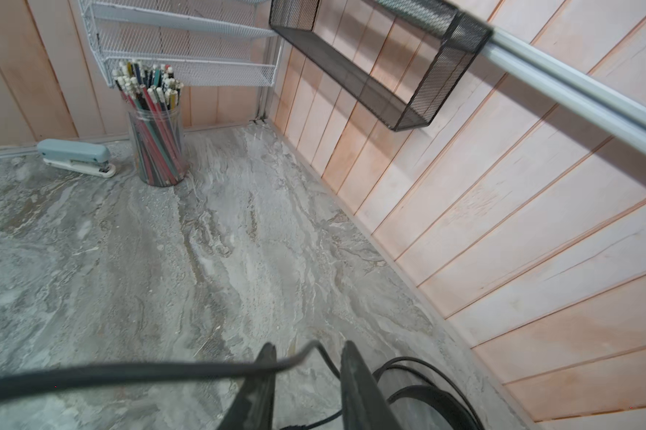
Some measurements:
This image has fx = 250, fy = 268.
Question: Which side would I find the pencil cup located at [154, 127] on relative to my fingers, left or right?
Answer: left

Question: how far till the fingertips are even with the pencil cup located at [154, 127]
[metres]
Answer: 0.35 m

Question: Homework: in the wrist camera image, how far above or below the gripper axis is the pencil cup located at [154, 127] (metres)?
Answer: 0.03 m up

